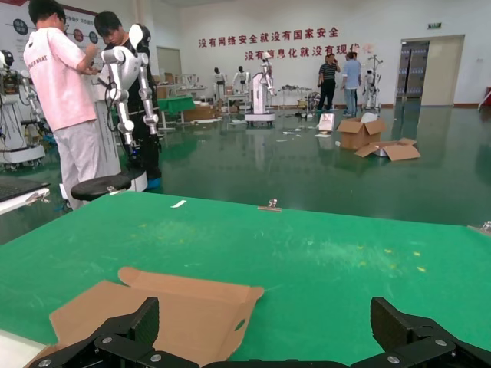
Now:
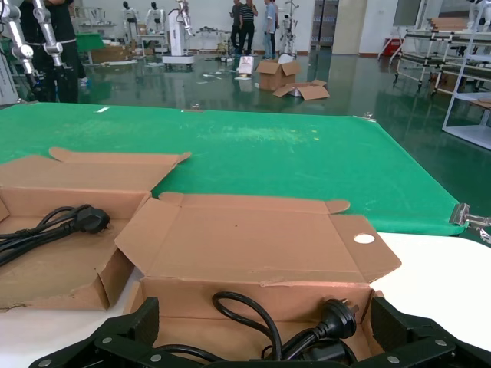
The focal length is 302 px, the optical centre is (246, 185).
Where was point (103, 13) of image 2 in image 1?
[197, 78]
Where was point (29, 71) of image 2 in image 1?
[129, 142]
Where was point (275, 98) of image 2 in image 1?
[357, 158]
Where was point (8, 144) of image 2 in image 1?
[88, 251]
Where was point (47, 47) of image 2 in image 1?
[146, 119]
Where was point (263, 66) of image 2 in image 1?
[345, 125]
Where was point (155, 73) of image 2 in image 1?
[238, 129]
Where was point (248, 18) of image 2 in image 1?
[330, 75]
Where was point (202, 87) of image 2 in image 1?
[282, 145]
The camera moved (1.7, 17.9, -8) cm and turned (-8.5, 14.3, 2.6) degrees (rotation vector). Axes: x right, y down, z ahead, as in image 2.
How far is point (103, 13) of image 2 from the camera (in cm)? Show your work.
Same point in image 1: (197, 78)
Lens distortion: small
Corrected for the turn = (197, 78) rotated by (8.5, -14.3, -2.6) degrees = (101, 17)
Disparity in y = 17 − 13 = 4 px, too small to triangulate
Estimated depth ≈ 599.6 cm
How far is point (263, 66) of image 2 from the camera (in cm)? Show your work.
Same point in image 1: (345, 125)
Lens distortion: small
Corrected for the turn = (345, 125) rotated by (8.5, -14.3, -2.6) degrees = (265, 78)
Disparity in y = 78 − 66 = 12 px
Pixels from centre = 78 − 185 = -107 px
Depth = (focal length × move down − pixels from centre × move ahead) ÷ disparity = (302 × 17.9 − (-107) × (-8)) ÷ 12 = (5405.8 − 856) ÷ 12 = 4549.8 ÷ 12 = 379.2 cm
